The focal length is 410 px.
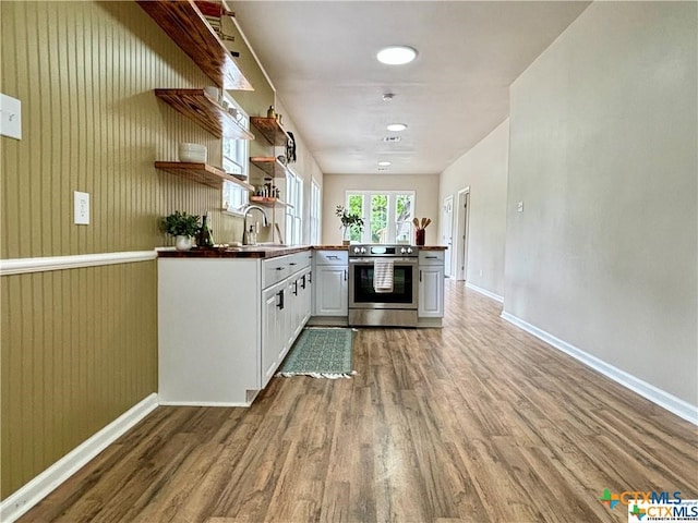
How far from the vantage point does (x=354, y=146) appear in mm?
7906

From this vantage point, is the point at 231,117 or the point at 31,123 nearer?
the point at 31,123

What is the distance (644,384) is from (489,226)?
15.0 feet

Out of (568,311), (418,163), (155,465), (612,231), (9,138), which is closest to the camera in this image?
(9,138)

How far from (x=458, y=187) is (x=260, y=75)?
586cm

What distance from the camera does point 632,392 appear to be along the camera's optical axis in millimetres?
2482

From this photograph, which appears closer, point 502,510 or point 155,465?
point 502,510

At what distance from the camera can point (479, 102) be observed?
5.25 m

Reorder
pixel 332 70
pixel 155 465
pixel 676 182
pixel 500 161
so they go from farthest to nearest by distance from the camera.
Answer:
pixel 500 161
pixel 332 70
pixel 676 182
pixel 155 465

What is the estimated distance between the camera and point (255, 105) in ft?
13.0

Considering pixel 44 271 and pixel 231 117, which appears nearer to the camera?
pixel 44 271

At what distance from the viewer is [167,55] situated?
2217 mm

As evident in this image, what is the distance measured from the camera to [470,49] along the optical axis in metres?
3.72

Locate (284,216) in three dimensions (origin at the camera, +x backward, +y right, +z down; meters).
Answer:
(-5.46, -0.87, -0.60)

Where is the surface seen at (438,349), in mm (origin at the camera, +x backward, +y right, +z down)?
(-3439, 757, 739)

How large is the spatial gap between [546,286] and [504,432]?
7.08 feet

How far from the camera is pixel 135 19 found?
1896 mm

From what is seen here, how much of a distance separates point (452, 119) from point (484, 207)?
5.85ft

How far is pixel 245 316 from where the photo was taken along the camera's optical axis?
220 cm

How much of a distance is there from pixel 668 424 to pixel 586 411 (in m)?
0.36

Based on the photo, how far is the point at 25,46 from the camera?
1308 millimetres

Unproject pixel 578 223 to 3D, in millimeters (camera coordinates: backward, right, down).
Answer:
(-3225, 1811, -297)

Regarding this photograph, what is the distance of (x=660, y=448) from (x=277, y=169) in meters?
3.74
